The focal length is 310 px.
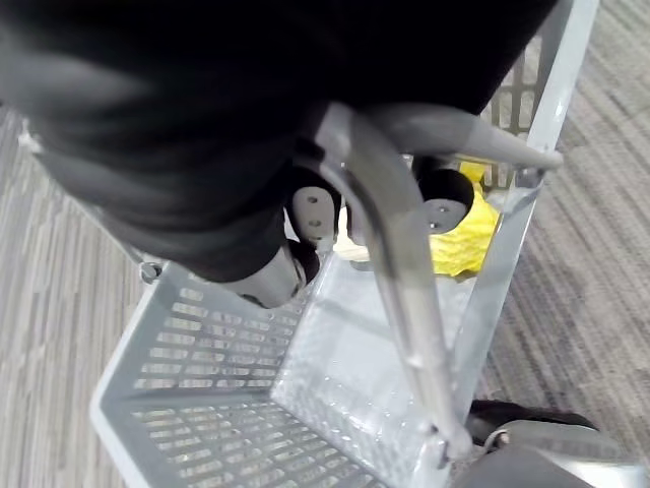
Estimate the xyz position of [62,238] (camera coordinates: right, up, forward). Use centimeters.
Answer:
(-93.0, 6.3, 111.4)

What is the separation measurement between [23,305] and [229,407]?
3.883 feet

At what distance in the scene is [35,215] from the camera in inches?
49.42

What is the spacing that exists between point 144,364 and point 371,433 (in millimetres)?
235

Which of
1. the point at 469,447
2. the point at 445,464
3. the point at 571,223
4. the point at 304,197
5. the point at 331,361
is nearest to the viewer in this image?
the point at 304,197

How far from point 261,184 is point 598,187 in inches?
25.80

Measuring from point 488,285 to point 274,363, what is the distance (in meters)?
0.28

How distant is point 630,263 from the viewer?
1.478 feet

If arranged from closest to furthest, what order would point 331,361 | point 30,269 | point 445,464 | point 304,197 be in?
point 304,197
point 445,464
point 331,361
point 30,269

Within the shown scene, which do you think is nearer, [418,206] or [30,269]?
[418,206]

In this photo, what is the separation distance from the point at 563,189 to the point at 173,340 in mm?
630

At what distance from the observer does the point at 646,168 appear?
0.48 meters

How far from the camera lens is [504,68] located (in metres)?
0.07

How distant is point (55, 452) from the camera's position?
0.80 metres

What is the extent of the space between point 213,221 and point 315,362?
1.150ft

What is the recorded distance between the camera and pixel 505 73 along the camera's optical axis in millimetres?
67

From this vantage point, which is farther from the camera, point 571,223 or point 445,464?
point 571,223

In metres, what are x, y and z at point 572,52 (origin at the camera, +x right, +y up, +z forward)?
(0.149, 0.119, 0.176)

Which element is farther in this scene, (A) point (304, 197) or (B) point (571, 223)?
(B) point (571, 223)

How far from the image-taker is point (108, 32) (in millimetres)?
36

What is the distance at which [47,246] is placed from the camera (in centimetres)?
113.3

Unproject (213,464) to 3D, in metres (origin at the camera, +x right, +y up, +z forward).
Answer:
(-0.085, -0.171, 0.252)

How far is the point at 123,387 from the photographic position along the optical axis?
258 mm
